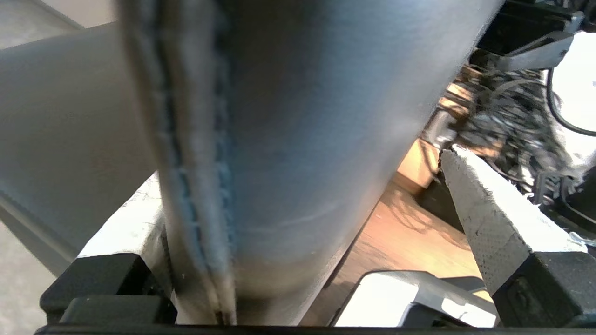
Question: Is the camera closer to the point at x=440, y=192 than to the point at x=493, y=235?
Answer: Nope.

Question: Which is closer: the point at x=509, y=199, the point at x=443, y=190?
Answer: point at x=509, y=199

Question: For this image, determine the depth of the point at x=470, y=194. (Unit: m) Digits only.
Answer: 0.104

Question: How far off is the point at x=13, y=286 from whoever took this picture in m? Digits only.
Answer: 0.655

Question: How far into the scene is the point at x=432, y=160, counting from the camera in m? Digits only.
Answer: 0.890

